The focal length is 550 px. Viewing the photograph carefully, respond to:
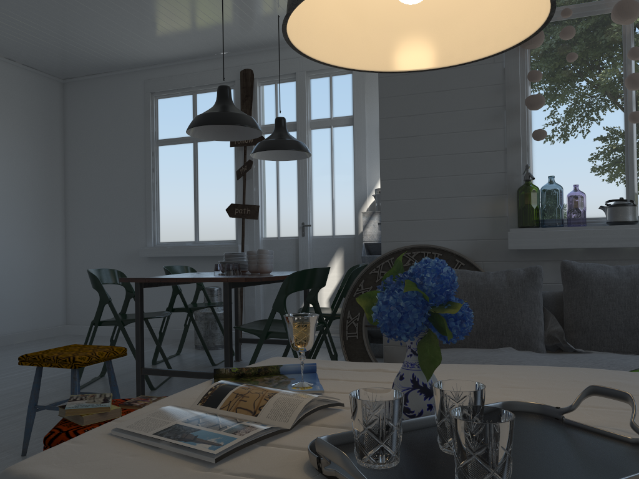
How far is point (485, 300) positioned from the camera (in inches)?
122

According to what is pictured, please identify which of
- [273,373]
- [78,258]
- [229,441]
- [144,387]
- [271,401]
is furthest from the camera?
[78,258]

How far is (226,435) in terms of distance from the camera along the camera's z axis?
1048 millimetres

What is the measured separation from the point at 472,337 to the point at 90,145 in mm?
6572

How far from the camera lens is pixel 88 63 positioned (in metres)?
7.34

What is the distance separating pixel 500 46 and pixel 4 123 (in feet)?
24.0

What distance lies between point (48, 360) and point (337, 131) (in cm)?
451

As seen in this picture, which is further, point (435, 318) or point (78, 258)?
point (78, 258)

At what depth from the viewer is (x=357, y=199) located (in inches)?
254

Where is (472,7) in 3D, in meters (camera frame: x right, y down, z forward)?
(0.40, -0.64, 1.45)

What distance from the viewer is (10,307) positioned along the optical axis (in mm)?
7111

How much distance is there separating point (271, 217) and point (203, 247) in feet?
3.11

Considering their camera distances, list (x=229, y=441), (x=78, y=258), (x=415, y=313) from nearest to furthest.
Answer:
(x=229, y=441) < (x=415, y=313) < (x=78, y=258)

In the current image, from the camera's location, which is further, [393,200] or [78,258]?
[78,258]

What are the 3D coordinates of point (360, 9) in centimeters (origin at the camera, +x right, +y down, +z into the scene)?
(11, -65, 150)

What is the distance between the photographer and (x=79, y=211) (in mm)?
7898

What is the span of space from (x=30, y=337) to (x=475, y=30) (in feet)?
24.5

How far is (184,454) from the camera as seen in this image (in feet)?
3.32

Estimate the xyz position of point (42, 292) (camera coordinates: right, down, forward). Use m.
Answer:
(-3.80, 0.59, 7.59)

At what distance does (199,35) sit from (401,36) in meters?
5.55

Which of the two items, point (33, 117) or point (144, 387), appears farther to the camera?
point (33, 117)

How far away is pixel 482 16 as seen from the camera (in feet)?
4.73

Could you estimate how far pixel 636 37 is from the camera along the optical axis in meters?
3.48
